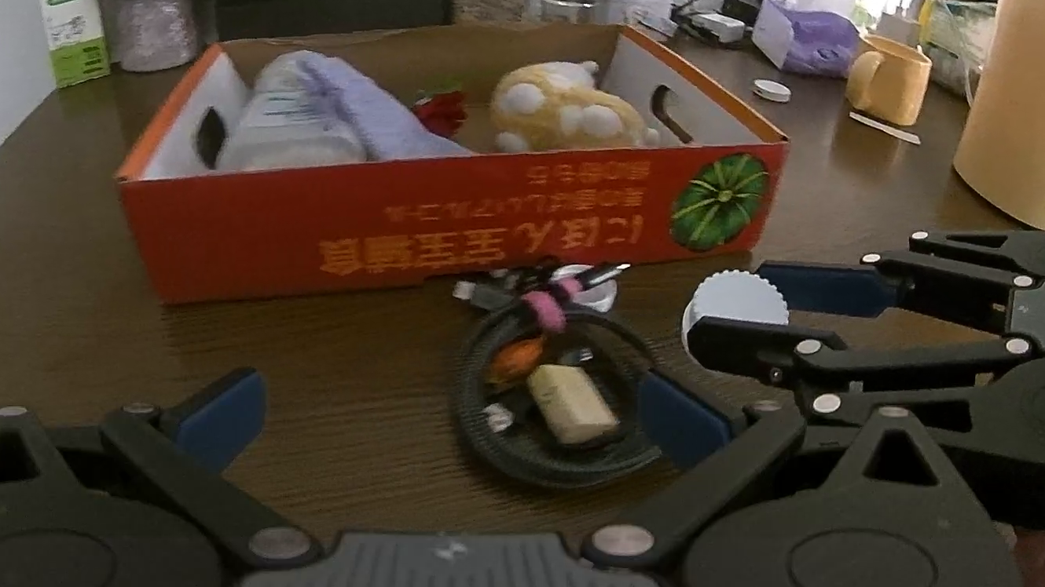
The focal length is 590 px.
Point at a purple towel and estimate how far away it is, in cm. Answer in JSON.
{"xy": [372, 110], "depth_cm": 29.6}
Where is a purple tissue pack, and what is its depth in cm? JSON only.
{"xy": [804, 39], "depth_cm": 60.5}
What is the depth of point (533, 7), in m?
0.680
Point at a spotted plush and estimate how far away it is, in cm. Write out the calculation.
Position in the image: (560, 110)
Opposite edges: (489, 109), (629, 102)
Apparent size = √((629 - 489)² + (109 - 102)²) = 140 px
True size ≈ 9.1 cm
Distance from the camera = focal length · true size / apparent size = 590 · 9.1 / 140 = 38.4 cm
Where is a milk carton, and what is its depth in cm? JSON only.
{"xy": [69, 0], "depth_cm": 54.2}
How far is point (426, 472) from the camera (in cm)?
20.1
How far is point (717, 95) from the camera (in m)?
0.334
